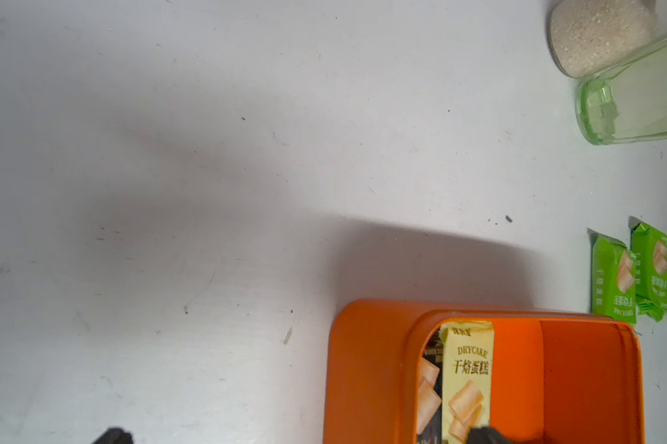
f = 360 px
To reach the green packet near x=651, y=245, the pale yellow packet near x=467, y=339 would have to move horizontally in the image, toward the right.
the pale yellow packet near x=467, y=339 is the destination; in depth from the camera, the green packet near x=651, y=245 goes closer
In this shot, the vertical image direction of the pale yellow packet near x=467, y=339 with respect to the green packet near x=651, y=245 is down.
